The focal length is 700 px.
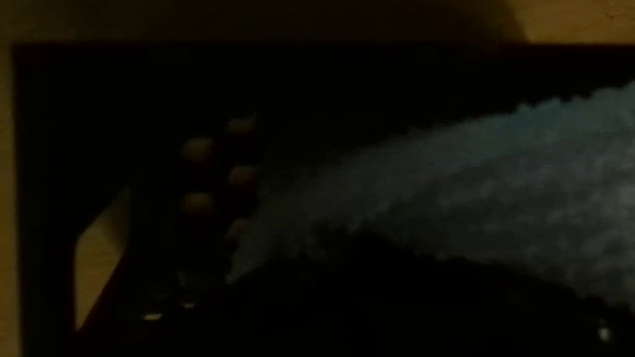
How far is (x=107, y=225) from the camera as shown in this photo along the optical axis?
0.23 metres

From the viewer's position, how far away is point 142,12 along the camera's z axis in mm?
220

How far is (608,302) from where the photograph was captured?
0.385ft

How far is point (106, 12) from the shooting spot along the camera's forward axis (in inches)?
8.61

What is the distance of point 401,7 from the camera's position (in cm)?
23.0

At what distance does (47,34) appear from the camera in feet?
0.71

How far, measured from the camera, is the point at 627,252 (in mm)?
114

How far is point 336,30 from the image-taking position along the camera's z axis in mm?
228

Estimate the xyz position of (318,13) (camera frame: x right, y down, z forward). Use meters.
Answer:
(0.000, -0.054, 0.227)

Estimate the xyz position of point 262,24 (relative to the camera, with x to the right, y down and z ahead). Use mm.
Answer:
(-18, -50, 225)

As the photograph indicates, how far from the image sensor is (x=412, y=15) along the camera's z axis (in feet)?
0.76

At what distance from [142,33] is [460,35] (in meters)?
0.10

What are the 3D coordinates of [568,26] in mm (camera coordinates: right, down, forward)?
(84, -51, 237)
